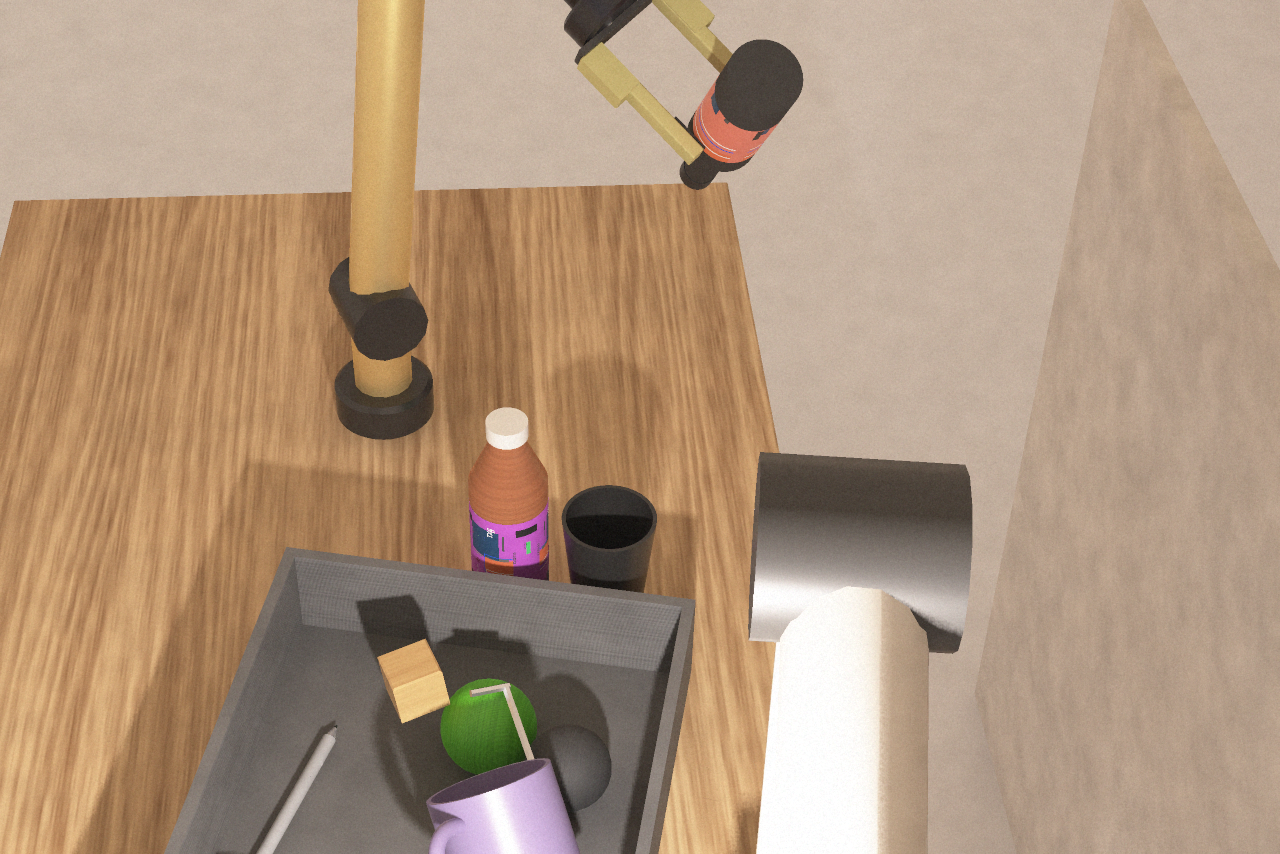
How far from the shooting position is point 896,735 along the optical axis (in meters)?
0.887

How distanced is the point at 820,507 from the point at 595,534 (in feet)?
2.082

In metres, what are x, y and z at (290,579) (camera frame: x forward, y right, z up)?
(1.487, -0.252, -0.110)

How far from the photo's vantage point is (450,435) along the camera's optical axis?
1.704 metres

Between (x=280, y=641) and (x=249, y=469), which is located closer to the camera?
(x=280, y=641)

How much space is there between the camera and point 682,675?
1422mm

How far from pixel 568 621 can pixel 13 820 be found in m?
0.405

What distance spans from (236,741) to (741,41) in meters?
2.482

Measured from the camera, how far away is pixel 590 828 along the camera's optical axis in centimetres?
140.6

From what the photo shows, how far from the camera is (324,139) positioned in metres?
3.404

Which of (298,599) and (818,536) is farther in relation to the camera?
(298,599)

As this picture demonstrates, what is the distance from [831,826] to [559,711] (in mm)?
630

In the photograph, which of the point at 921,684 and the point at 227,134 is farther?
the point at 227,134

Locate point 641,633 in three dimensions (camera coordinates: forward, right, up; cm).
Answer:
(148.8, 0.1, -14.9)

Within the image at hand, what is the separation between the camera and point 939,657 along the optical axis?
101.69 inches

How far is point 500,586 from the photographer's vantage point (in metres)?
1.478

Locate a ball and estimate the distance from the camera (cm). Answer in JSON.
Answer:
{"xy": [485, 728], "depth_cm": 139.4}

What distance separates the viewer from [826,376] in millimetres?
2984
